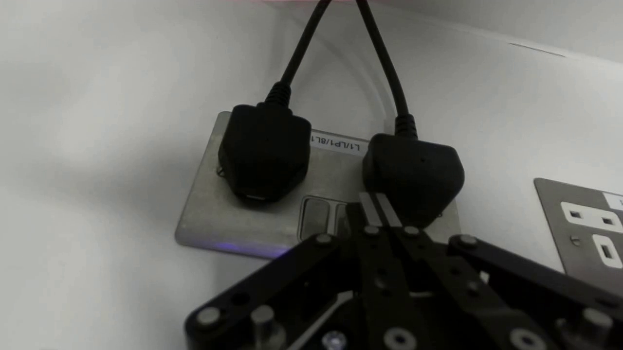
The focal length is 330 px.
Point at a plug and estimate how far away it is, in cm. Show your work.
Pixel: (412, 169)
Edge pixels: (372, 137), (450, 202)
Apparent size = √((450 - 372)² + (202 - 137)²) = 102 px
True size ≈ 5.1 cm
Depth = focal length · true size / apparent size = 330 · 5.1 / 102 = 16.5 cm
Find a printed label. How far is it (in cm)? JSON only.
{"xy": [327, 141], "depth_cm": 20.3}
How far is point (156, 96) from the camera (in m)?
0.20
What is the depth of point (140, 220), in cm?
15.6
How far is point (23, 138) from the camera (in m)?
0.17
